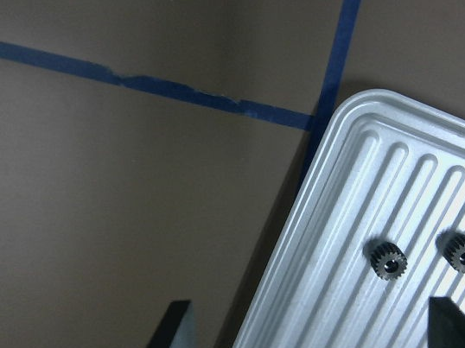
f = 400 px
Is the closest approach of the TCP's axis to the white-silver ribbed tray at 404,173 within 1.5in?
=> no
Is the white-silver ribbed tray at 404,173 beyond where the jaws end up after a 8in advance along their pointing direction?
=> no
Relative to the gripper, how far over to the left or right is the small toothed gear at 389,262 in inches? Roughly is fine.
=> 2in right
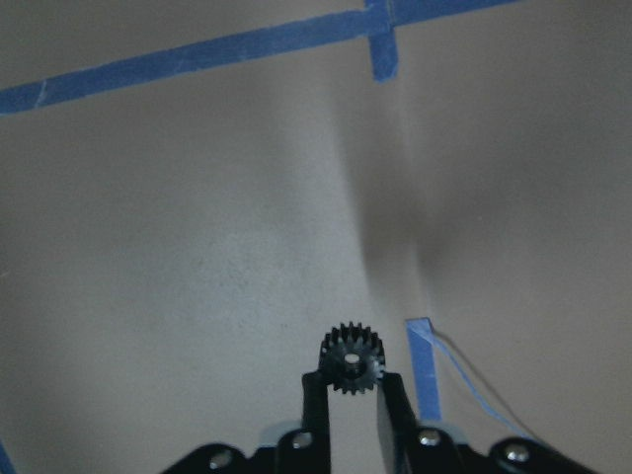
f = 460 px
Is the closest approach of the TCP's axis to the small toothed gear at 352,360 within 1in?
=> yes
